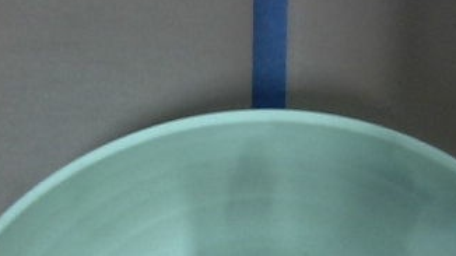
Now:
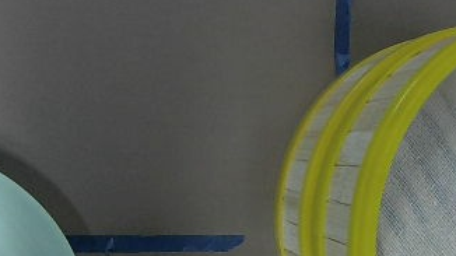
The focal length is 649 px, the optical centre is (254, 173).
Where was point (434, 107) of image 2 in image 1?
out of view
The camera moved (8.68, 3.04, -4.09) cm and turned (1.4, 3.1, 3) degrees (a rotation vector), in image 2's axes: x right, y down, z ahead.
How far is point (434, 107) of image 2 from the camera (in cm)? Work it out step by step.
In image 1: out of view, so can't triangulate
Estimated depth ≈ 31.8 cm
